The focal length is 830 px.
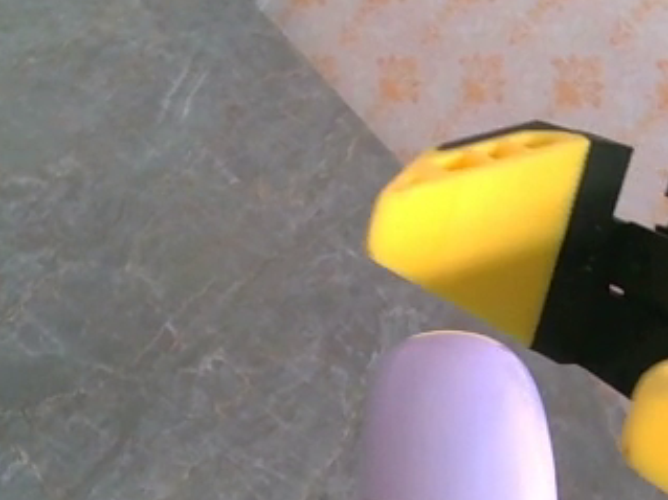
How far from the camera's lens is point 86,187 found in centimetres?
53.3

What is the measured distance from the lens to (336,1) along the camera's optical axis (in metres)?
0.87

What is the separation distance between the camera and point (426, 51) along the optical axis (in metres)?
0.82

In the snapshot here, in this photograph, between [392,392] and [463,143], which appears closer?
[392,392]

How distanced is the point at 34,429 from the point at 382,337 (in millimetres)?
256

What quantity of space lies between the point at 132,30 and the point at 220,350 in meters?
0.32

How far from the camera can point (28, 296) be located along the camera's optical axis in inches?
17.66

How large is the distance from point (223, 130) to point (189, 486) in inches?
12.80

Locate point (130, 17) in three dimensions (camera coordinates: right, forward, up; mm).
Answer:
(-159, 707, 184)

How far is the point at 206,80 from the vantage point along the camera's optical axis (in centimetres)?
70.0

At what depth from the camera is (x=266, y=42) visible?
812 millimetres

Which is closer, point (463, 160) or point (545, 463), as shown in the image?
point (545, 463)

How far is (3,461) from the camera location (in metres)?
0.37

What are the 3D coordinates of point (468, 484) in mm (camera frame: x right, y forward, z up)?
(12, 72, -21)

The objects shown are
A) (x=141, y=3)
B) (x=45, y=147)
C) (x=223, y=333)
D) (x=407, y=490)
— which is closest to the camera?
(x=407, y=490)

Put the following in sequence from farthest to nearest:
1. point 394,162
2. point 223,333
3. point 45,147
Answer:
point 394,162
point 45,147
point 223,333

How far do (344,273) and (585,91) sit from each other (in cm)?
29.3

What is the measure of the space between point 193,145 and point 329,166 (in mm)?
132

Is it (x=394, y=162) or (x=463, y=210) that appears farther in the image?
(x=394, y=162)

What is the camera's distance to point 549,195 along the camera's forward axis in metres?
0.20

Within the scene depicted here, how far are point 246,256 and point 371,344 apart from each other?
0.340 feet

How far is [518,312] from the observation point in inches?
8.35

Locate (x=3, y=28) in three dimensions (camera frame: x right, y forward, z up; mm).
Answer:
(-219, 603, 147)
